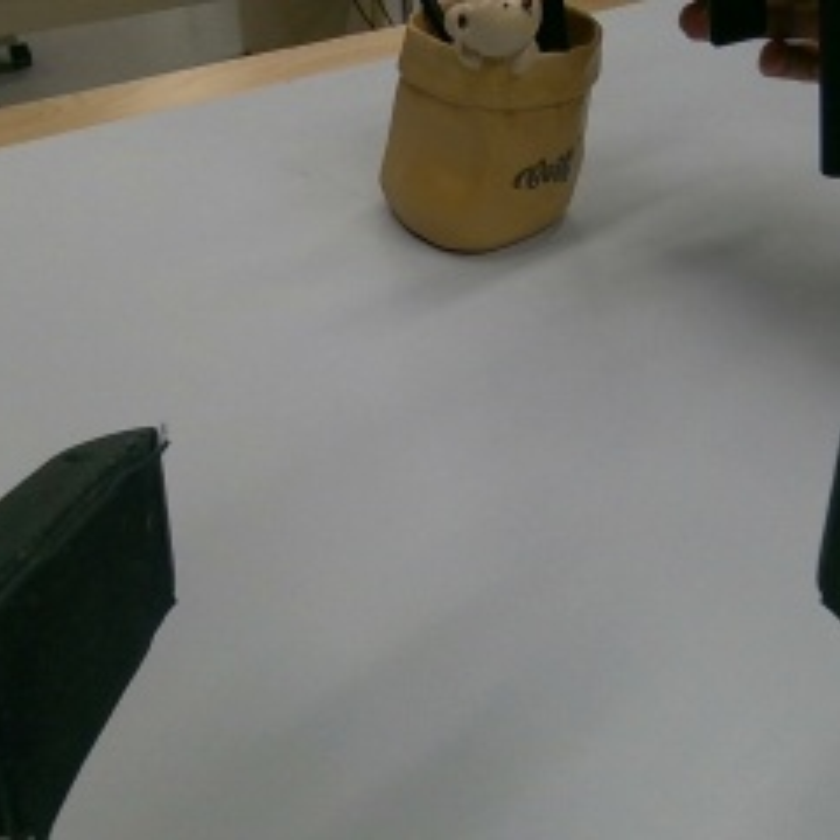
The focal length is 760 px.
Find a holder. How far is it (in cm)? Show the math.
Position in the image: (488, 148)
Edges: (394, 110), (584, 141)
Size in the image = sqrt((584 - 394)**2 + (141 - 110)**2) = 193 px
Physical size ~ 7.6 cm
Depth = focal length * physical size / size in the image = 760 * 7.6 / 193 = 29.9 cm
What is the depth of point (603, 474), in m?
0.230
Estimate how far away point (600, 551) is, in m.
0.210
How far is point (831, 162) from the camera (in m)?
0.275
